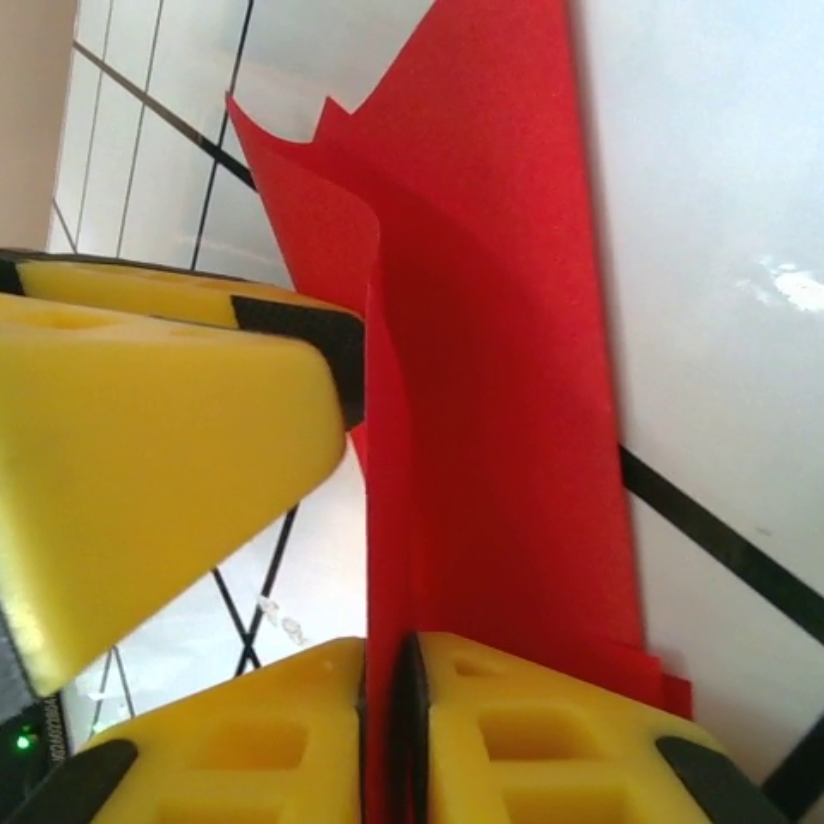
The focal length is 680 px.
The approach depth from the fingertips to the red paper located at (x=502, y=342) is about 2.5 cm.
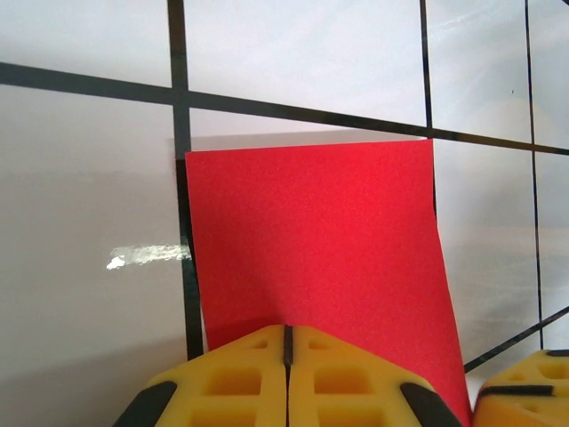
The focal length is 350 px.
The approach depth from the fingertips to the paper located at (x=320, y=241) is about 2.1 cm.
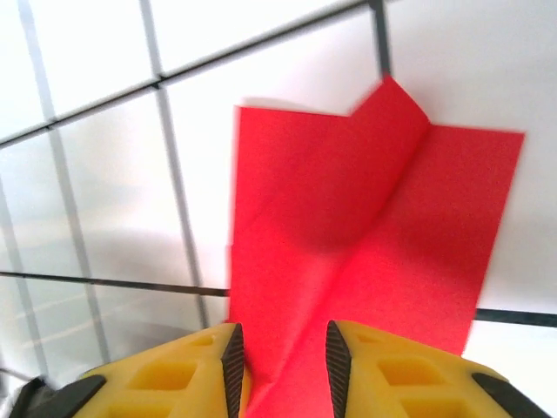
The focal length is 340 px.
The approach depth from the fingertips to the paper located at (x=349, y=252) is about 3.5 cm.
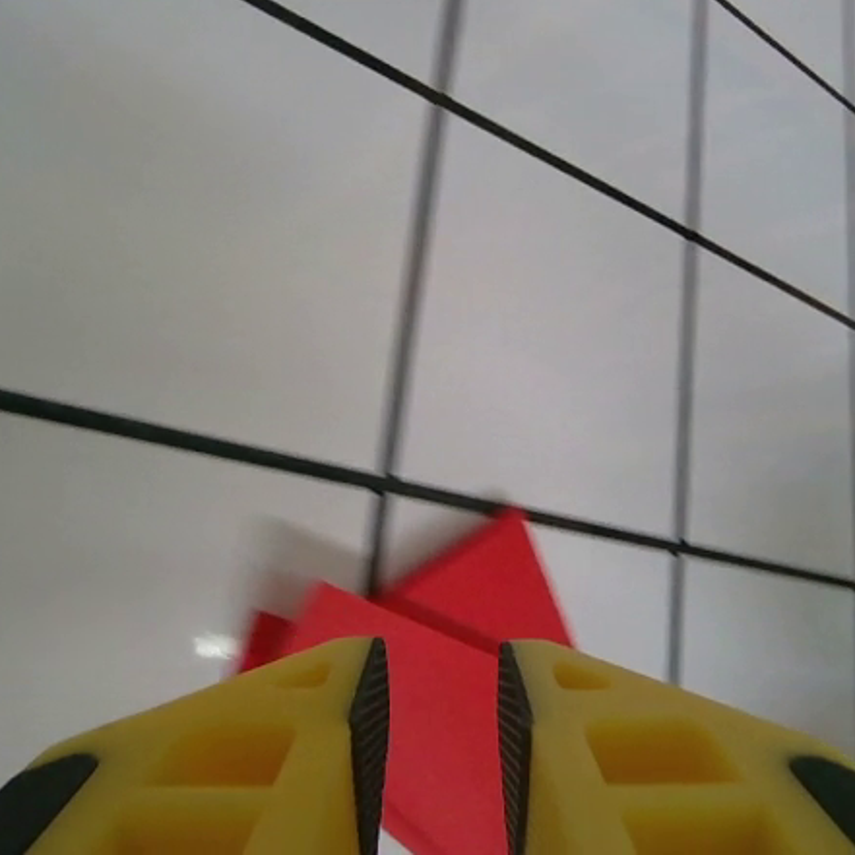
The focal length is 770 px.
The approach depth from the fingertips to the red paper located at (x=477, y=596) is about 6.7 cm.
